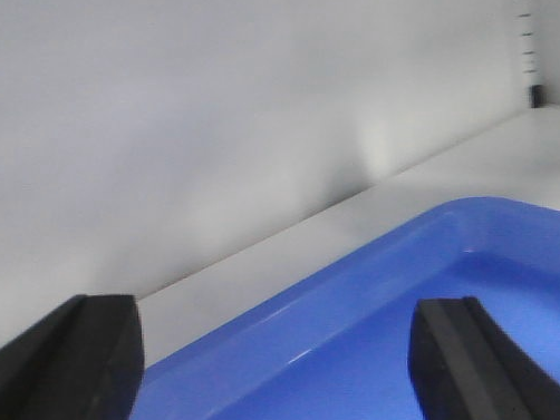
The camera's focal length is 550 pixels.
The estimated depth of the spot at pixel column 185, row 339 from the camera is 354 millimetres.
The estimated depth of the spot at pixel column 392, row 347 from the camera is 296 millimetres.
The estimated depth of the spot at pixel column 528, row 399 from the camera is 85 millimetres.
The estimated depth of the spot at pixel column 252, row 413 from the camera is 275 millimetres.
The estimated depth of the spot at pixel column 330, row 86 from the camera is 477 millimetres.
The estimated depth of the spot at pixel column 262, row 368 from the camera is 297 millimetres.
